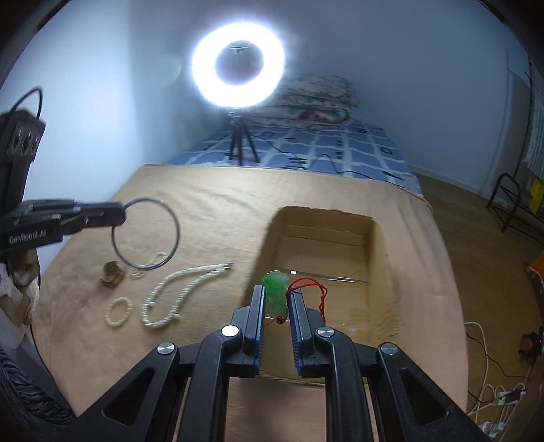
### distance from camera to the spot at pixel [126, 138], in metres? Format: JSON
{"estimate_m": 0.569}

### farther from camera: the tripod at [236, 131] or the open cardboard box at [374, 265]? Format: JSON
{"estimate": "tripod"}

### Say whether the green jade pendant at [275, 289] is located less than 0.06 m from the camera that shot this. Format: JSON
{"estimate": false}

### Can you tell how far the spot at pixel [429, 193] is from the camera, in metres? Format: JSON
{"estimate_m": 1.057}

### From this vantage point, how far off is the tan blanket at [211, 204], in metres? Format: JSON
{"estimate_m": 0.453}

